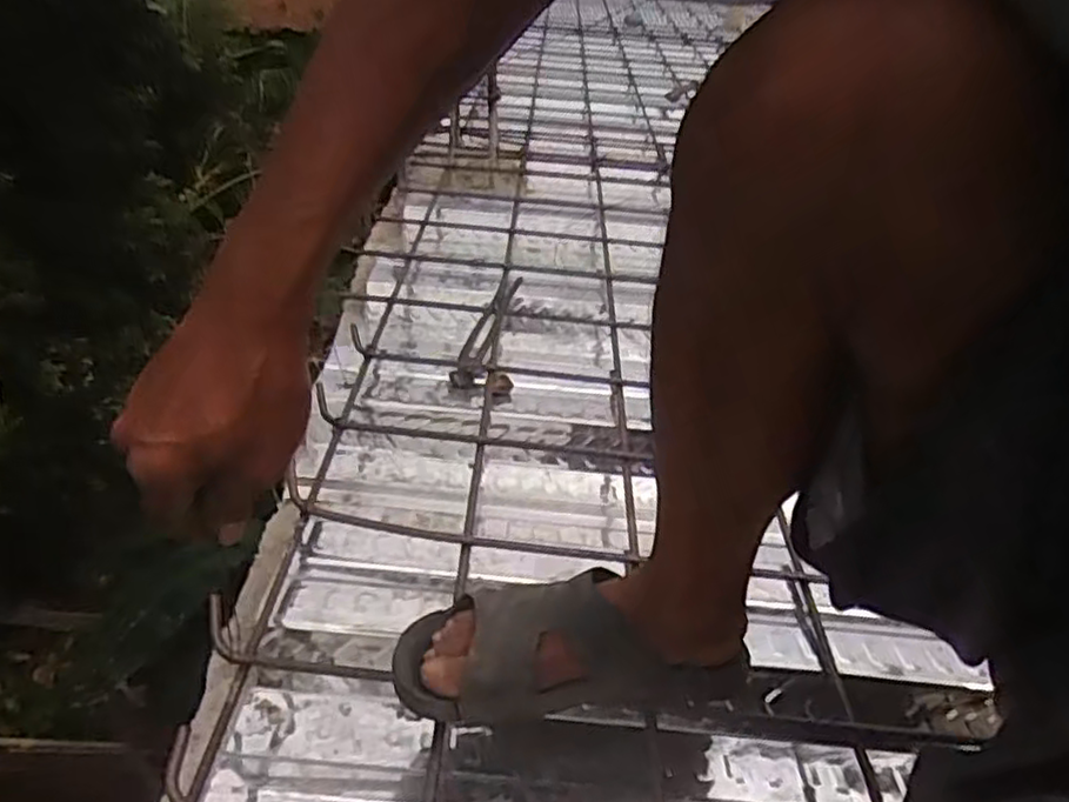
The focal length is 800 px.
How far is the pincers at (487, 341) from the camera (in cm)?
106.0
